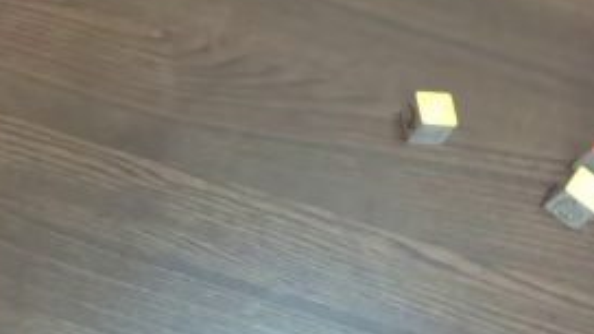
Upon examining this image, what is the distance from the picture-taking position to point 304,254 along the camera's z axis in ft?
1.687

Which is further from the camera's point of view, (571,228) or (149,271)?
(571,228)

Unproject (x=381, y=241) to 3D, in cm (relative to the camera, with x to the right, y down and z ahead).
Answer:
(6.0, 5.5, 53.7)

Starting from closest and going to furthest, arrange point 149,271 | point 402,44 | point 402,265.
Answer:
1. point 149,271
2. point 402,265
3. point 402,44

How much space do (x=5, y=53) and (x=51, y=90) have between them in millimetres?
49

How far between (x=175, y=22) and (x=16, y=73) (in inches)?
5.46

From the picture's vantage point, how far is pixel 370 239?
536 mm

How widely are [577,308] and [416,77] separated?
0.727 ft

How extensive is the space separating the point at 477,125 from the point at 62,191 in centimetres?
34.3

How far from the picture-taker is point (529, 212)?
588 millimetres

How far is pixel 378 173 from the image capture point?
22.29 inches

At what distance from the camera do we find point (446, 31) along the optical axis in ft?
2.170

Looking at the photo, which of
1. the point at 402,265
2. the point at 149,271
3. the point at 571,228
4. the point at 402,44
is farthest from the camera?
the point at 402,44

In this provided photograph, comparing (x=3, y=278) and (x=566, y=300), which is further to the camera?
(x=566, y=300)

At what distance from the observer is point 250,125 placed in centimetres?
55.5

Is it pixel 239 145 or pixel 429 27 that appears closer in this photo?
pixel 239 145

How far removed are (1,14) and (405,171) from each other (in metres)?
0.344

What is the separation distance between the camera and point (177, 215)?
1.645ft

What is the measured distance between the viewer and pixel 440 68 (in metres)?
0.639

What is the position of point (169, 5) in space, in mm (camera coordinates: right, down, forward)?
(-108, -136, 591)

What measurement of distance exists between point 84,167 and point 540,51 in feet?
1.398

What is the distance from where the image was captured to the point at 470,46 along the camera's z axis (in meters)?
0.660

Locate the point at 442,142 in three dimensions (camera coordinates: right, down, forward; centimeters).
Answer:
(11.5, -1.9, 59.8)
